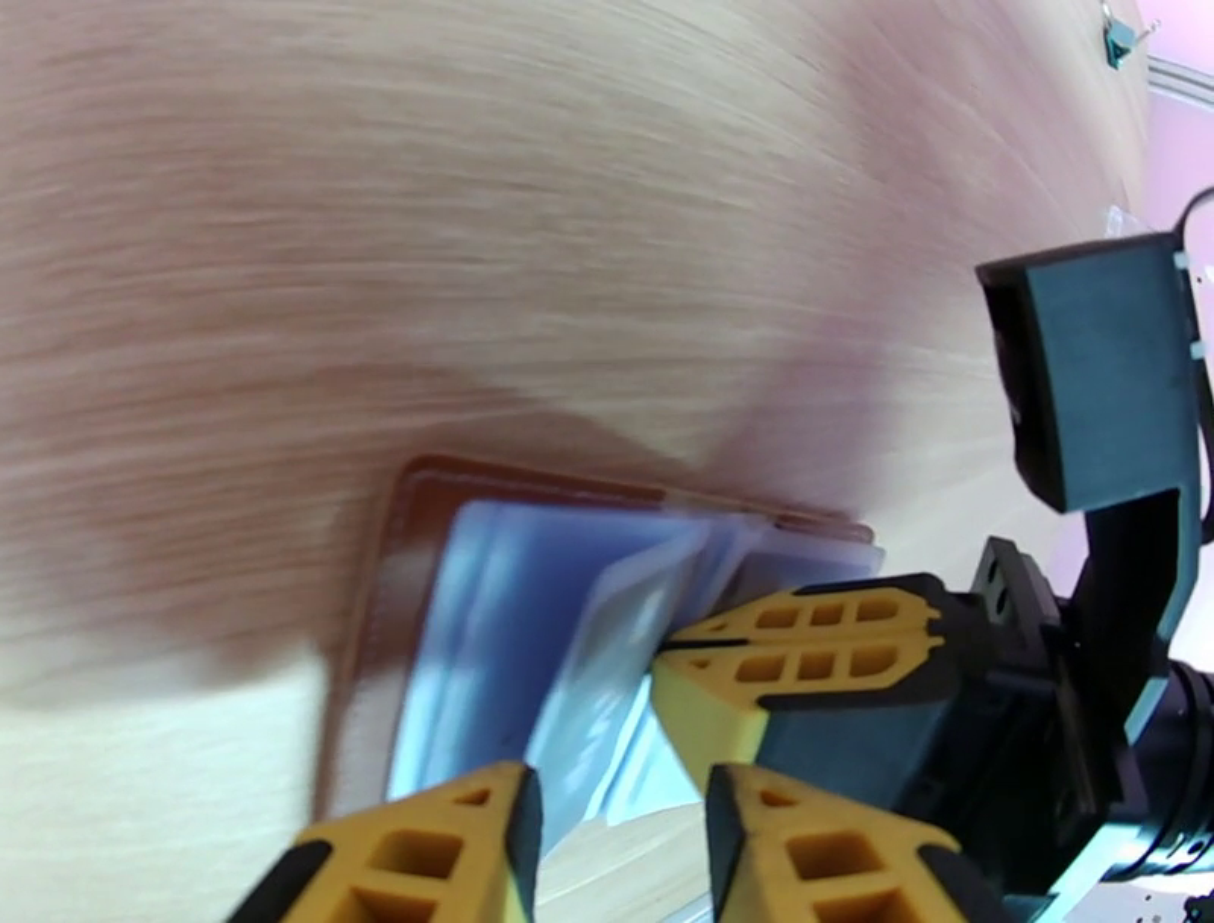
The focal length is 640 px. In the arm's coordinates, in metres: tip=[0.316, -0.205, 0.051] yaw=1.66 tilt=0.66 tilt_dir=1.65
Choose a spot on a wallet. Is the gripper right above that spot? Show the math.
Wallet: pixel (521, 594)
Spot straight below the gripper: (509, 663)
Error right in the image: about 0.004 m
Error up in the image: about 0.015 m
Image right, in the arm's axes = (cos(yaw), sin(yaw)) = (cos(1.66), sin(1.66)) = (-0.089, 0.996)
Image up, in the arm's axes = (-sin(yaw), cos(yaw)) = (-0.996, -0.089)
Move = error right * image right + error up * image up = 0.004 * (-0.089, 0.996) + 0.015 * (-0.996, -0.089) = (-0.015, 0.003) m
New position = tip + move = (0.316, -0.205) + (-0.015, 0.003) = (0.301, -0.202) m
Distance to move = sqrt((-0.015)^2 + 0.003^2) = 0.015 m
Lined up (within 0.02 m)? 0.015 < 0.02, so yes
